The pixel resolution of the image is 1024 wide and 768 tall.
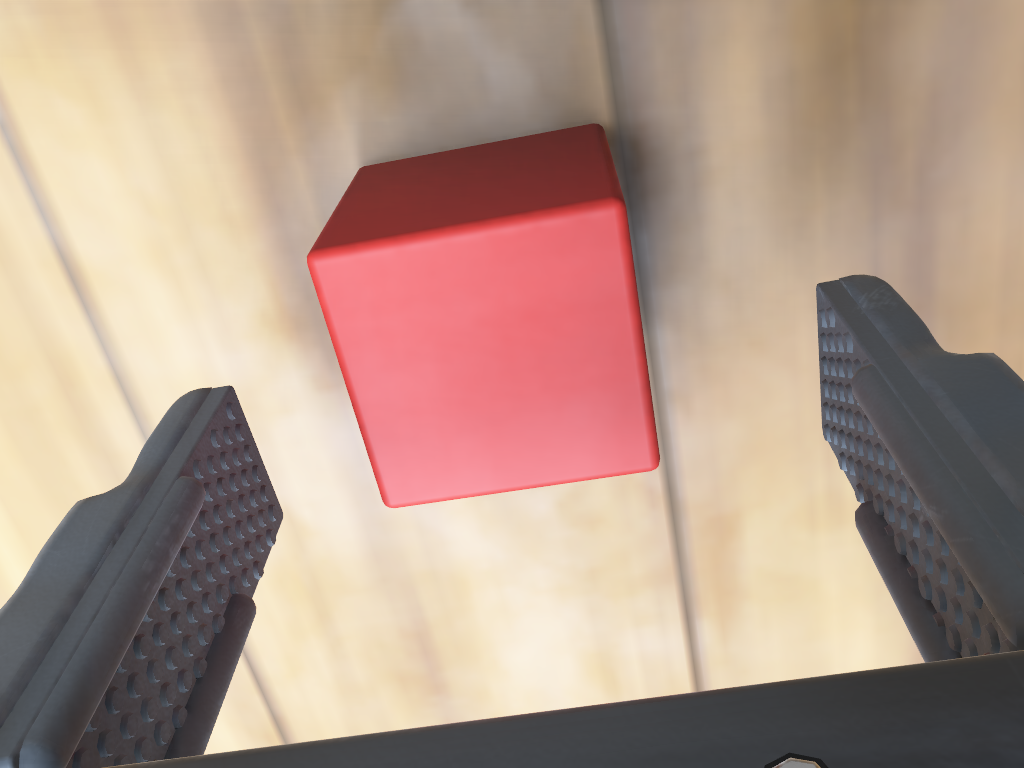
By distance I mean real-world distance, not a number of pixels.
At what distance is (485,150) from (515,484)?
64 millimetres

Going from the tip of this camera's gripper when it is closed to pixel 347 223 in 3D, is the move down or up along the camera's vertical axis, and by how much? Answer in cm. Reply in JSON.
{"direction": "up", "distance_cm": 3.0}

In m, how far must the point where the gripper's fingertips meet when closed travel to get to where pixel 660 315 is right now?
0.06

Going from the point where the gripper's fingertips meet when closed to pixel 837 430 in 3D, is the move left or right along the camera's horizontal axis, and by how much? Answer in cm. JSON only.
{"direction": "right", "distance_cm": 4.8}

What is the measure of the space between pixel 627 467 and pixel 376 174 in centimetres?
7.3

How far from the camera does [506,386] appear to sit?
0.15 meters

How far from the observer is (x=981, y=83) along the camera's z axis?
17.3 cm

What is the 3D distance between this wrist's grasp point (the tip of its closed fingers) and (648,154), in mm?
62

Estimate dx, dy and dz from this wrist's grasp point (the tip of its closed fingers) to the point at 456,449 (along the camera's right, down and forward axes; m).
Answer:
(-0.013, 0.007, 0.003)

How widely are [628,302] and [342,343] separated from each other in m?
0.05

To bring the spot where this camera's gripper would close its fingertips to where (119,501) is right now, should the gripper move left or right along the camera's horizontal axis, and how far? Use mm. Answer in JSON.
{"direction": "left", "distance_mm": 56}

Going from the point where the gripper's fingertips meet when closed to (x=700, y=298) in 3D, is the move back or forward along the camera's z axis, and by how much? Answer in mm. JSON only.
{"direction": "forward", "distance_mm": 43}

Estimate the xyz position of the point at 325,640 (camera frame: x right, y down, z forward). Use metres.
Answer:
(-0.050, 0.069, 0.247)

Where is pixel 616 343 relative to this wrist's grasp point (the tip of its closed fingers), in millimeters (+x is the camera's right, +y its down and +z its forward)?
(14, -10, -8)

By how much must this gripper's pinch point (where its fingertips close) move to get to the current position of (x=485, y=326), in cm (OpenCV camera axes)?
(-0.7, -1.3, -0.9)

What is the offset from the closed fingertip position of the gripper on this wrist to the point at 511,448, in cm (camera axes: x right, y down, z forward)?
(-0.3, 0.7, 0.3)

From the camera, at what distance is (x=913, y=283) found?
0.19m

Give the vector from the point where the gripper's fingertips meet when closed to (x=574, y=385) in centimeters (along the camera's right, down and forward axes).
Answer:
(0.7, -0.4, -0.4)

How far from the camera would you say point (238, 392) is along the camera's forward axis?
0.21 m

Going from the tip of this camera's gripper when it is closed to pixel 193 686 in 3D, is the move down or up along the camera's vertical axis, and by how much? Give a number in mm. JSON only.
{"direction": "down", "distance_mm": 37}
